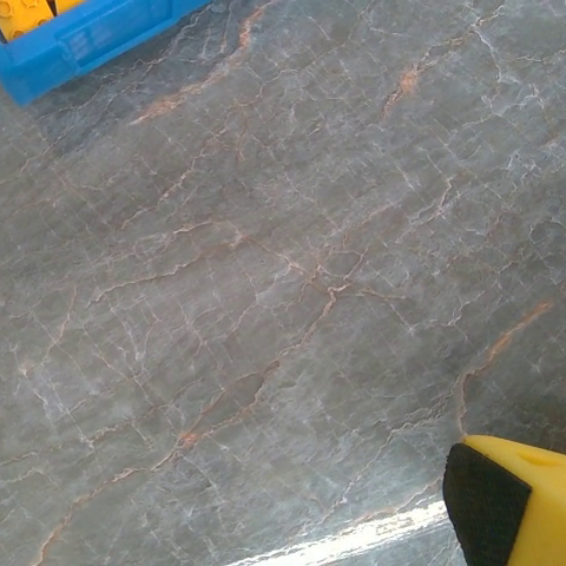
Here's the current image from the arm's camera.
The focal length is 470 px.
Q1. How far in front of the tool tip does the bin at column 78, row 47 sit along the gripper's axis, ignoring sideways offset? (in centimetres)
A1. Approximately 22.5 cm.

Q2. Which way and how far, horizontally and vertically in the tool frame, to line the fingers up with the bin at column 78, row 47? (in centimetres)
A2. Move the gripper 8.3 cm left and 7.9 cm up.

